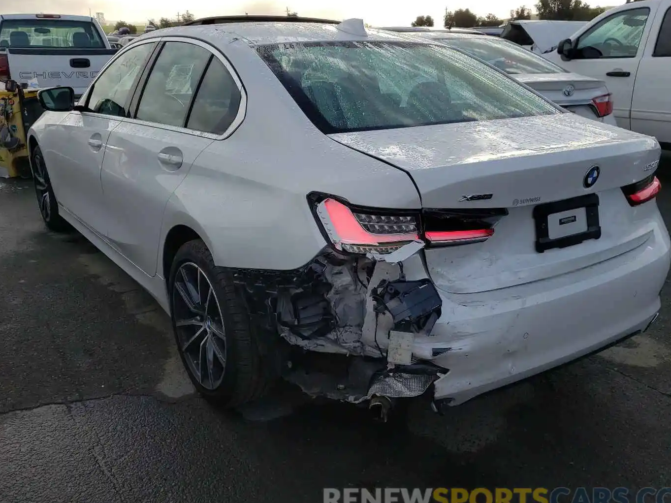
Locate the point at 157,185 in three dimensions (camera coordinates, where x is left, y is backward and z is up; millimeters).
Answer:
(886, -3201, 330)

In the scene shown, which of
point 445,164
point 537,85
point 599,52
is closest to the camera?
point 445,164

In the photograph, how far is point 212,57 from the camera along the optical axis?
3.13m

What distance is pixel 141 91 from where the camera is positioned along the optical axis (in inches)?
146

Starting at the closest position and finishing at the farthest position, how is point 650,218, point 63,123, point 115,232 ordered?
point 650,218 < point 115,232 < point 63,123

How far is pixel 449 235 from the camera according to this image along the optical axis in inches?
88.2

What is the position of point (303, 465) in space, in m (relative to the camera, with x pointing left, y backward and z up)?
(0.13, -2.68, -0.88)

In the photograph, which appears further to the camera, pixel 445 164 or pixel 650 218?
pixel 650 218

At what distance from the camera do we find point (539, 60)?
6.63 metres

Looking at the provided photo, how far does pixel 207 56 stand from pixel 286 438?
187 cm

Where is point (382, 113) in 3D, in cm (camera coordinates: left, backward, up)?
(-20, -278, 60)

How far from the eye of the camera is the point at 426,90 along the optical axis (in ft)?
10.1

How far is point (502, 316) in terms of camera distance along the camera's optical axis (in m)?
2.29

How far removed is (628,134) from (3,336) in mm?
3521

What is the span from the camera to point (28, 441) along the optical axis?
284 centimetres

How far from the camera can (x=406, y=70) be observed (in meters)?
3.18

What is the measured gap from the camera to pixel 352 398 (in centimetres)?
235

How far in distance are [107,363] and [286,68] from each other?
1.86 metres

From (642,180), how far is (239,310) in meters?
1.80

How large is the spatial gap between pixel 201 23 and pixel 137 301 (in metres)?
1.83

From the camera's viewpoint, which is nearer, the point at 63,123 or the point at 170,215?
the point at 170,215

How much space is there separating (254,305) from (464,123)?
47.6 inches

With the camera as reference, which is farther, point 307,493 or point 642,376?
point 642,376
